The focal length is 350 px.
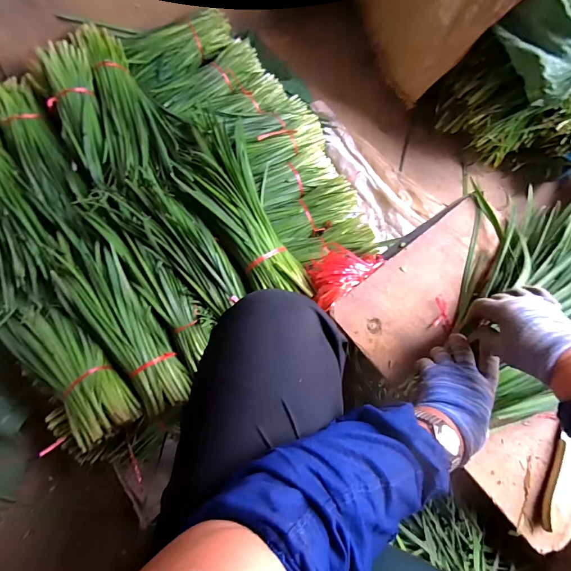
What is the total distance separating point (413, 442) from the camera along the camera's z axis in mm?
314

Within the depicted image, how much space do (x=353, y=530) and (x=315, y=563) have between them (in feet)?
0.185

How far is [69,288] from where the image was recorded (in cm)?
60.3

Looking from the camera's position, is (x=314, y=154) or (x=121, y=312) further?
(x=314, y=154)

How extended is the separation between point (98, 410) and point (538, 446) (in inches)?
25.76

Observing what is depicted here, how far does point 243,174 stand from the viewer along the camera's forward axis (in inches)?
27.35

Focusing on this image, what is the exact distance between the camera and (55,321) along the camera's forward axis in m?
0.595

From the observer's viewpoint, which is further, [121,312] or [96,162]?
[96,162]

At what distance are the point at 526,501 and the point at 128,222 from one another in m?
0.760

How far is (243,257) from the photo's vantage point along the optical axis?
0.619 meters

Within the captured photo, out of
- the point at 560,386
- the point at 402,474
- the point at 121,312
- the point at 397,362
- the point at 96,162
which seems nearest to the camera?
the point at 402,474

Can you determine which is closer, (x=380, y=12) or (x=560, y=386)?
(x=560, y=386)

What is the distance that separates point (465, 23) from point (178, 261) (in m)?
0.764

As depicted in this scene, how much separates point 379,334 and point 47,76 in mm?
798

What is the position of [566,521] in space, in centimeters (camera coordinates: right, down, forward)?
(37.7, 31.8, 46.6)

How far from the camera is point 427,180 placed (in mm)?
905

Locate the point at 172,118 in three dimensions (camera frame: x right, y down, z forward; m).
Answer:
(-0.238, -0.351, 0.728)

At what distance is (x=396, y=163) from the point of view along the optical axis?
920mm

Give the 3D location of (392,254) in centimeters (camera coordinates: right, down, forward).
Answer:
(18.7, -5.4, 60.5)

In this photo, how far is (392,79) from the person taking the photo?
0.912 m

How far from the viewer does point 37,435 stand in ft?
2.470

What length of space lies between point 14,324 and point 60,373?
0.129 metres

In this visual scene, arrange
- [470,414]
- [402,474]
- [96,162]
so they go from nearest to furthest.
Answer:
[402,474] < [470,414] < [96,162]
